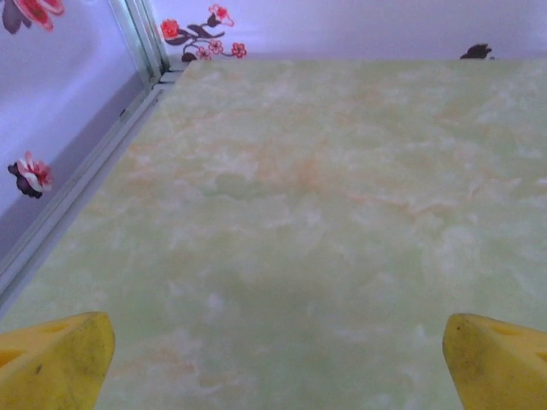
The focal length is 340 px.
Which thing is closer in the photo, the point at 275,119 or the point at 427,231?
the point at 427,231

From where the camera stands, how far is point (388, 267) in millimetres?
206

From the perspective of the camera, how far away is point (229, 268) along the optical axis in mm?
218

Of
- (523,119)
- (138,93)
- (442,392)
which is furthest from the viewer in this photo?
(138,93)

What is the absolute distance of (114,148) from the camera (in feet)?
1.100

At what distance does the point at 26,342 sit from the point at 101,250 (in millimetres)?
179

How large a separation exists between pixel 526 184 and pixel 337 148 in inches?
5.53

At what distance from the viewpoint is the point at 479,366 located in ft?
0.260

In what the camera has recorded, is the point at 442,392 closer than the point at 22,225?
Yes

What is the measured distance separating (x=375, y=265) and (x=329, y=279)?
3.1 centimetres

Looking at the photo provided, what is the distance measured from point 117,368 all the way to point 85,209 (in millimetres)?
138

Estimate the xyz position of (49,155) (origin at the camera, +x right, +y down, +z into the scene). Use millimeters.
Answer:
(-221, -48, 329)

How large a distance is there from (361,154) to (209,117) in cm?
15.7

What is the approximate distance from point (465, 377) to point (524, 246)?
0.162 meters

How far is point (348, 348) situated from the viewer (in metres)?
0.177

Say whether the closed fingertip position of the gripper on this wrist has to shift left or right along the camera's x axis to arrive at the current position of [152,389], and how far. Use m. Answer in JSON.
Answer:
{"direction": "left", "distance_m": 0.064}

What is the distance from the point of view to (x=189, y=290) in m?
0.210

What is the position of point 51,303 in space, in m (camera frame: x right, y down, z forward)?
(-0.142, 0.063, 0.213)

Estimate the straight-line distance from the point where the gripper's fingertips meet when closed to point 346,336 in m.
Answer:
0.103

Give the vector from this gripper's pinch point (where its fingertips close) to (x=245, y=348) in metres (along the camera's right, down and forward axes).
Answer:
(-0.016, 0.048, 0.087)

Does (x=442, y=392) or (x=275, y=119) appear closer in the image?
(x=442, y=392)

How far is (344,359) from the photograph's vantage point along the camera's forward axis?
6.84 inches

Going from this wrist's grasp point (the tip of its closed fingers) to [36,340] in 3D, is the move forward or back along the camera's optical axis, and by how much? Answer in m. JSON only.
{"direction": "back", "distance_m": 0.022}

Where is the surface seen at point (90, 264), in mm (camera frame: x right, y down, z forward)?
(-127, 41, 231)

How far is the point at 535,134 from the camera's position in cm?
27.3

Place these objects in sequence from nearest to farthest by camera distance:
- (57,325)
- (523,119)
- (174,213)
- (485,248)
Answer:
(57,325), (485,248), (174,213), (523,119)

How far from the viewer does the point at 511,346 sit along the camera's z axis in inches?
2.77
